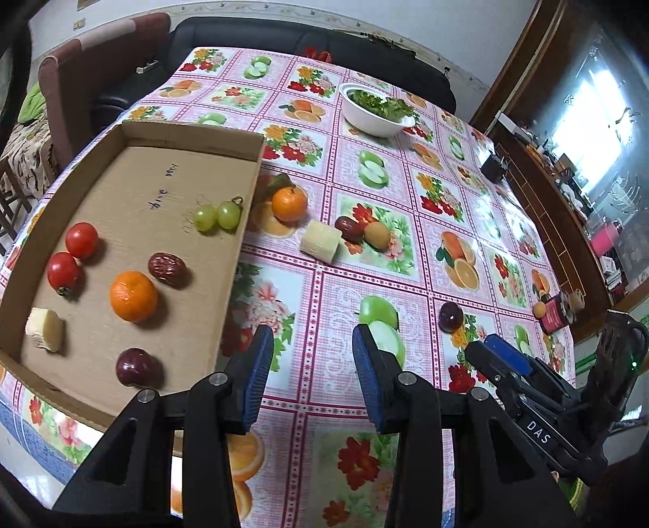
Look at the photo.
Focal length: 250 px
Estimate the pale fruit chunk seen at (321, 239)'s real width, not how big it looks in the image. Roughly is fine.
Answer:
Around 3 cm across.
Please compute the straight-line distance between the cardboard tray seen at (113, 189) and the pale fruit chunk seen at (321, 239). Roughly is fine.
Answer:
It comes to 23 cm.
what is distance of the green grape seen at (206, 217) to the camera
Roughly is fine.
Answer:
It's about 20 cm away.
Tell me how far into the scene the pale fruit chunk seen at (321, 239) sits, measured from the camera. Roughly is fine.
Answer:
The depth is 21 cm.
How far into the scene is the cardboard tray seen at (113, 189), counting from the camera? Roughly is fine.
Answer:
Around 20 cm.
